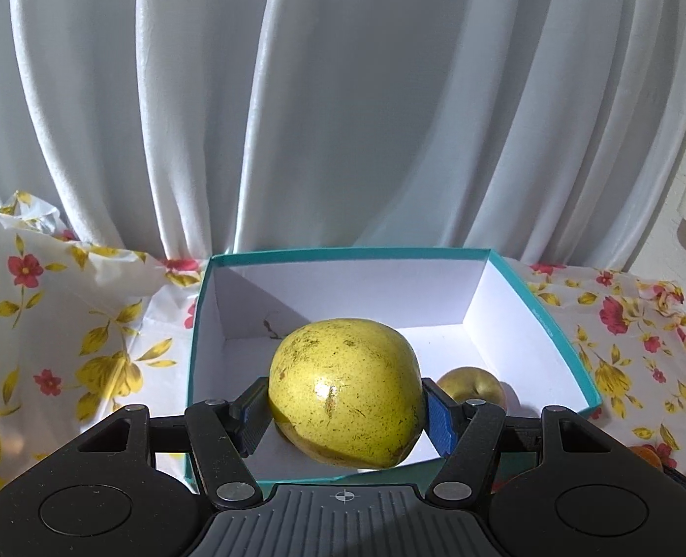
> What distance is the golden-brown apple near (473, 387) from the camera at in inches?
11.2 inches
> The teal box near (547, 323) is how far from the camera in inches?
11.3 inches
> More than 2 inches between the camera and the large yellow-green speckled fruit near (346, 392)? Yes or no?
Yes
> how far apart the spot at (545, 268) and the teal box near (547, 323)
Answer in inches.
12.0 inches
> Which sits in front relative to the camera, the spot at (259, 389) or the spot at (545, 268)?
The spot at (259, 389)
